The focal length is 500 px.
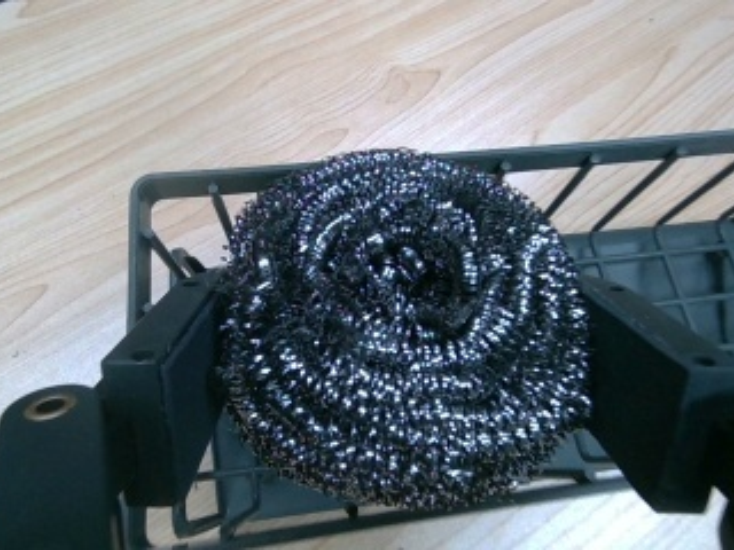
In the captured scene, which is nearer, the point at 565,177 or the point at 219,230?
the point at 219,230

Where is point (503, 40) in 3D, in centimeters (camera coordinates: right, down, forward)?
(8.1, -14.0, 29.8)

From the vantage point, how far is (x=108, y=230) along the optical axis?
232mm

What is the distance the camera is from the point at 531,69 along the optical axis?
29.2cm

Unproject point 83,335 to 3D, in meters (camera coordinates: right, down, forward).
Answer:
(-0.124, 0.027, 0.212)

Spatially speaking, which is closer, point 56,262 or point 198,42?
point 56,262

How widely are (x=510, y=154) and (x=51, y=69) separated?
0.846 ft

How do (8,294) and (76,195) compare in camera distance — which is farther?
(76,195)

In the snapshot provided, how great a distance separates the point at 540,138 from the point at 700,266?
4.16 inches

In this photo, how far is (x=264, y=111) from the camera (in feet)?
0.870

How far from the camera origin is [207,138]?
0.256 metres

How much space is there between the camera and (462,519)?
20.0cm

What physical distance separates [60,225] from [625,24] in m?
0.341

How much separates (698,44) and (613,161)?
23.2 centimetres

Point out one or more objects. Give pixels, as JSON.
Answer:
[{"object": "dark wire basket", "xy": [652, 143]}, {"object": "round steel wire scourer", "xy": [407, 285]}]

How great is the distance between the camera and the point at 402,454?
0.070 metres

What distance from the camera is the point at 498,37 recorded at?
0.299 metres

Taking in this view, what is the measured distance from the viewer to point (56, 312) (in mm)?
215
